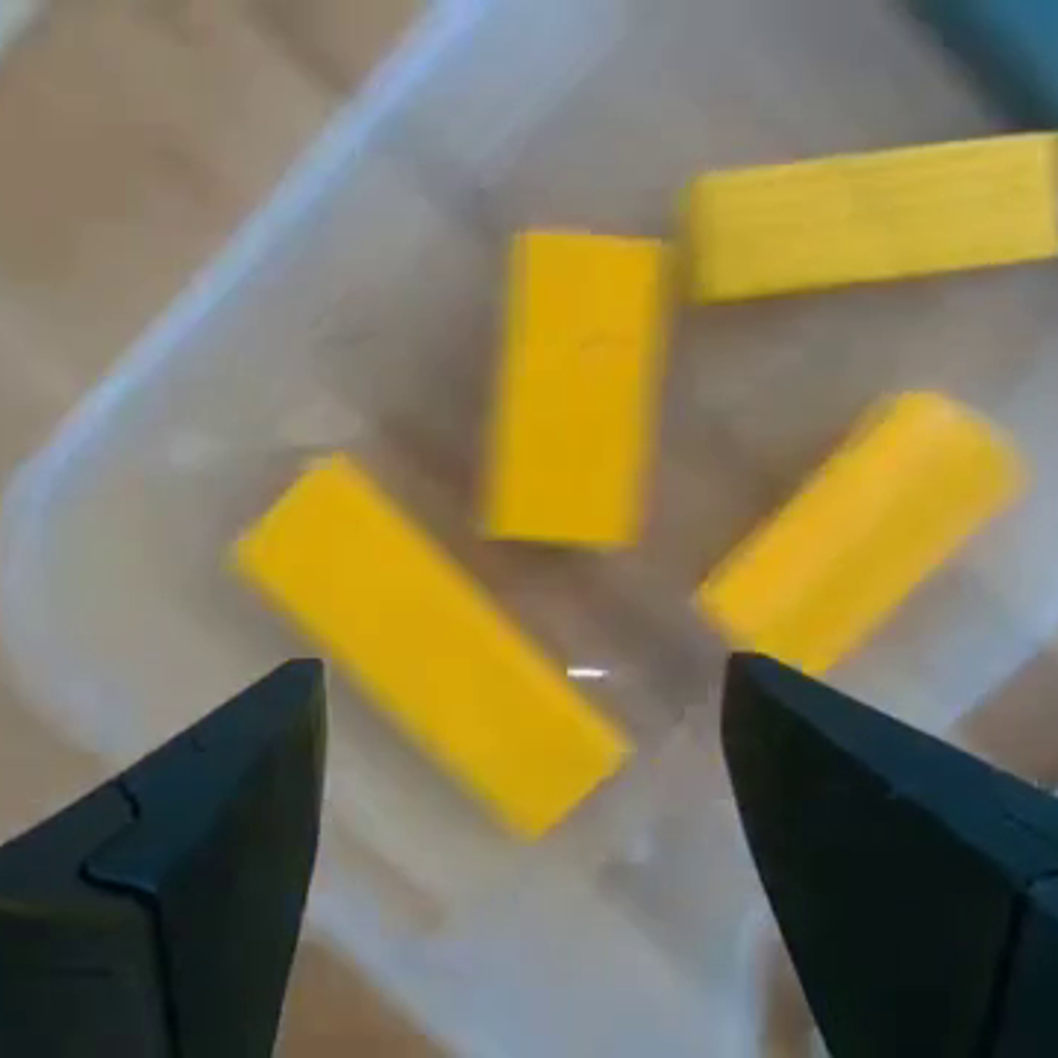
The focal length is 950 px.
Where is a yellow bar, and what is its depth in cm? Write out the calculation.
Location: (362, 583)
Endpoints: (280, 501), (582, 797)
Size in pixels = √((582 − 280)² + (797 − 501)²) = 423 px
True size ≈ 8.9 cm
Distance = focal length × true size ÷ size in pixels = 950 × 8.9 ÷ 423 = 20.0 cm
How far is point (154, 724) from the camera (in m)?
0.218
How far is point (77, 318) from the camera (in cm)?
20.3
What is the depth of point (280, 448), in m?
0.207
